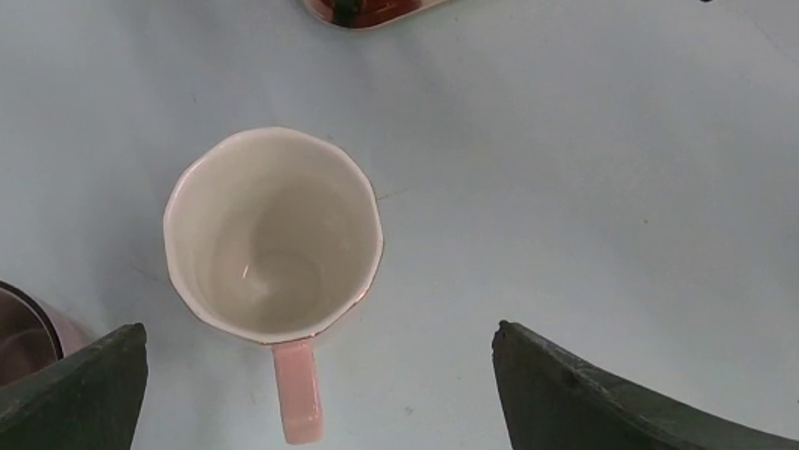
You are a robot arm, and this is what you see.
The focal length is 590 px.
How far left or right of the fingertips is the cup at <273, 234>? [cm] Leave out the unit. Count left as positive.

2.6

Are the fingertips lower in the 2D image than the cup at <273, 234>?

yes

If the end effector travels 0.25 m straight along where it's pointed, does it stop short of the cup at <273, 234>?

no

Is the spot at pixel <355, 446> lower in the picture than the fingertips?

yes

